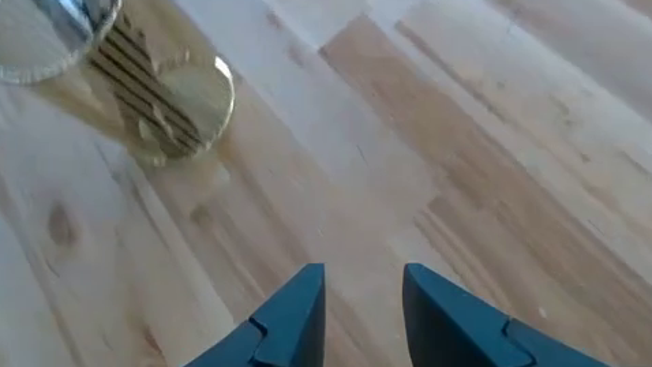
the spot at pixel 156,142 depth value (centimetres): 26.2
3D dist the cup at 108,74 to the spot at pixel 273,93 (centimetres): 9.9
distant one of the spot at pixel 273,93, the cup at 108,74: spot at pixel 273,93
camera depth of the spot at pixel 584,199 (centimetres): 20.9
